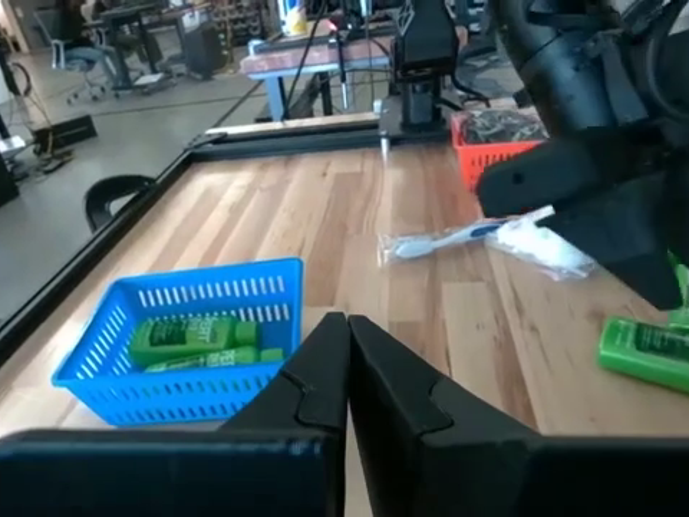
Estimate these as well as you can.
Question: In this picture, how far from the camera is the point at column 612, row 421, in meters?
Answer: 0.279 meters

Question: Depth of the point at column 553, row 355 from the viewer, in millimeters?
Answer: 327 millimeters

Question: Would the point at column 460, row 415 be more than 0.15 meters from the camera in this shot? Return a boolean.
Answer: false

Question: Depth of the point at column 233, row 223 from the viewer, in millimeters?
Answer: 556 millimeters

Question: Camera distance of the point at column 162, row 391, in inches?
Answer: 11.1 inches

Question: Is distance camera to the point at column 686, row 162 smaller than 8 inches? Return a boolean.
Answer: false

